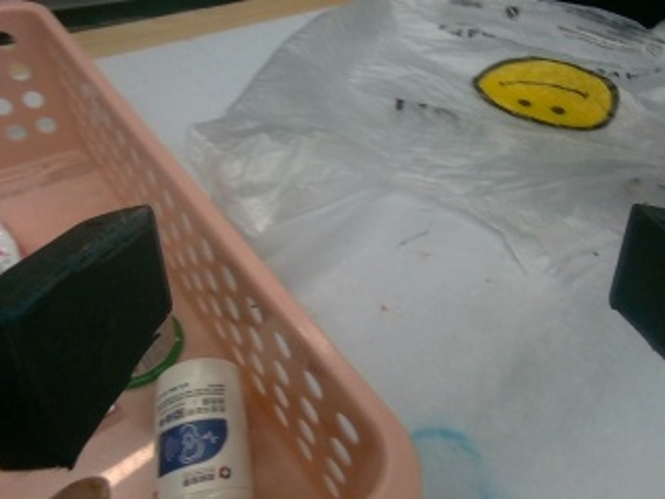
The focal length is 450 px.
Distance, the spot at x=202, y=229 to the small bottle at x=200, y=427, in cm? Digits only.
6.4
Distance, the spot at x=462, y=369 to the spot at x=655, y=142, in cm? Digits only.
27.2
Distance, the spot at x=362, y=148 to the spot at x=294, y=394, in cm? Digits only.
20.3
Distance, the spot at x=360, y=175 to the spot at x=481, y=73, in cm? Digits only.
18.4
Do you think the spot at x=362, y=148 or the spot at x=294, y=394 is closer to the camera?
spot at x=294, y=394
how much deeper in the frame is the spot at x=360, y=175 than the small bottle at x=200, y=427
Give it in cm. Digits only.
13.8
The spot at x=481, y=73 — depth, in cm? Digits only.
38.7
Give the depth of the spot at x=462, y=369 relative to the camera. Give it in cm. Digits only.
20.4
